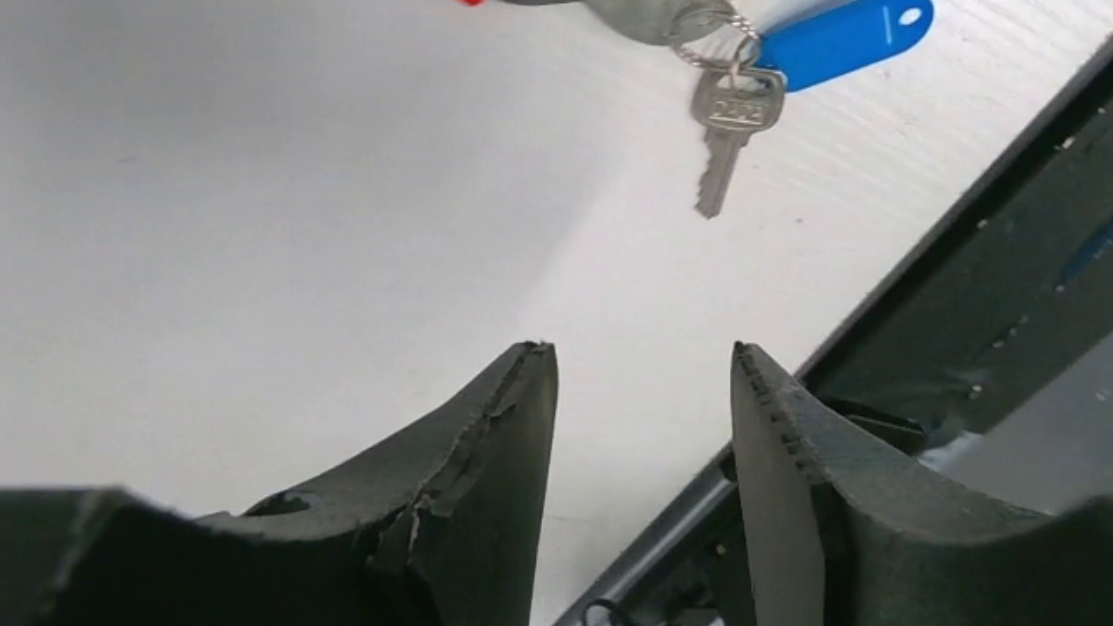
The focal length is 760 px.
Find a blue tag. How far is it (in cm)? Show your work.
Location: (872, 28)
Endpoints: (770, 67), (932, 6)
Size in pixels = √((932 − 770)² + (67 − 6)²) = 173 px
Real size ≈ 4.7 cm
Depth = focal length × real size / size in pixels = 760 × 4.7 / 173 = 20.6 cm
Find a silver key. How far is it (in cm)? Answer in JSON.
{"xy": [739, 109], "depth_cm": 22.0}
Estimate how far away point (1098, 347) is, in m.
0.369
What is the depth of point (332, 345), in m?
0.242
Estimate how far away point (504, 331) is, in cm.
25.7
